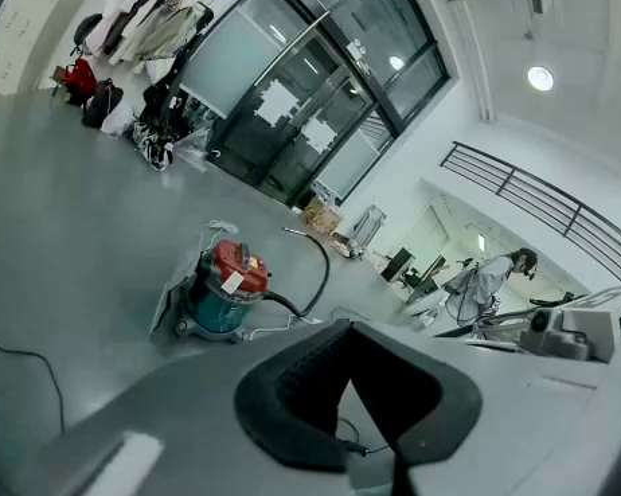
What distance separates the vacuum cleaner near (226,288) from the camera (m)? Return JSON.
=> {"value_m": 0.79}
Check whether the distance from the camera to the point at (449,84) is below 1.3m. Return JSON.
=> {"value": false}
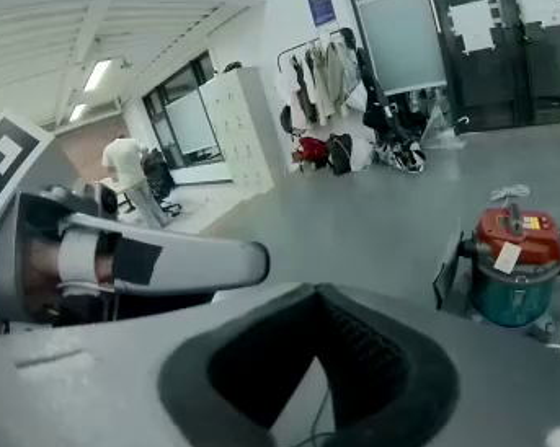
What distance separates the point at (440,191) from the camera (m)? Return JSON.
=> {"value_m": 1.60}
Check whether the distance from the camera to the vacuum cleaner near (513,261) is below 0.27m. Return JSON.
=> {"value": false}
